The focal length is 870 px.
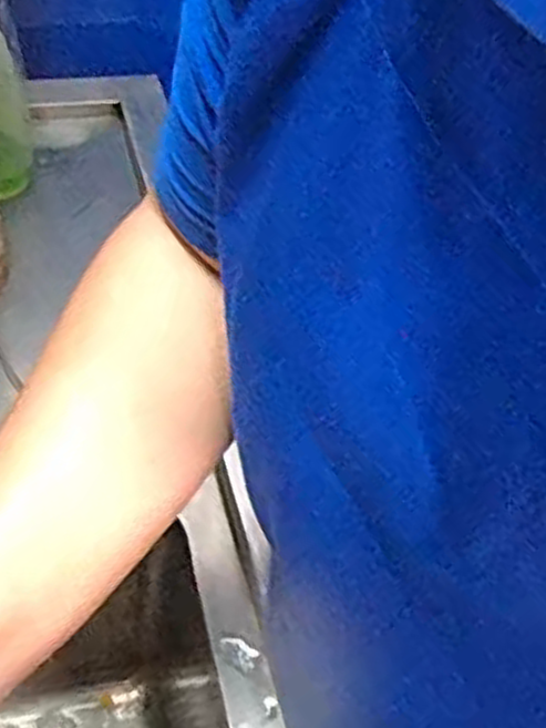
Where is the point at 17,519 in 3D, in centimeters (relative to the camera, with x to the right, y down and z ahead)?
(-9.6, 5.8, 32.5)

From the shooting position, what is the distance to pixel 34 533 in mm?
326

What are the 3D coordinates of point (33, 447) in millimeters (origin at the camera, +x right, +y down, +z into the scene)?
(-94, 32, 338)

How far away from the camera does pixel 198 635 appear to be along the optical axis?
73.2 centimetres

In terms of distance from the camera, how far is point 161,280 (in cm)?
36.2

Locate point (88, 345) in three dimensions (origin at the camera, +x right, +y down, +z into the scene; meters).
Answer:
(-0.076, -0.008, 0.351)

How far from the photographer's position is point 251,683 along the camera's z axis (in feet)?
1.56

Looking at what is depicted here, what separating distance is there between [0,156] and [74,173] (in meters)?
0.08

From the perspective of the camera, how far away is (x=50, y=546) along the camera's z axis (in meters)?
0.33

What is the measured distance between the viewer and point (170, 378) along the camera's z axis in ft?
1.15

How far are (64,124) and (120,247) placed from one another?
43.4 centimetres

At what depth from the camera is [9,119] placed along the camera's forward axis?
2.174 ft

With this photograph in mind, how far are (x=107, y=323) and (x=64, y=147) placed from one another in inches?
17.66

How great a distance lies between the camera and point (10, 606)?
1.053 feet

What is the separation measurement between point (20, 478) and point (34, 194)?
0.43 metres

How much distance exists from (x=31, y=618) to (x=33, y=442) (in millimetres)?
65

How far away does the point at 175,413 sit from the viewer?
0.35 meters
